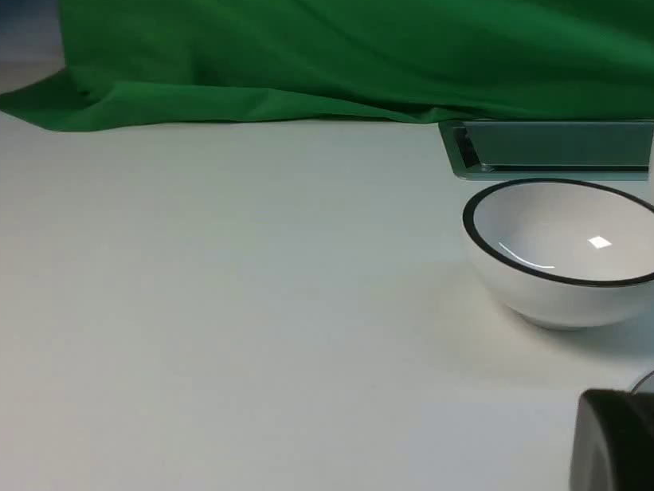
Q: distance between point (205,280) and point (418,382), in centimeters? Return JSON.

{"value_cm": 14.2}

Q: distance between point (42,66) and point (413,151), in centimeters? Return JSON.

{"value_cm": 39.6}

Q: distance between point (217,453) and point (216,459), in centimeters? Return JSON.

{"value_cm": 0.3}

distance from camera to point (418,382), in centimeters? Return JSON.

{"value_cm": 34.3}

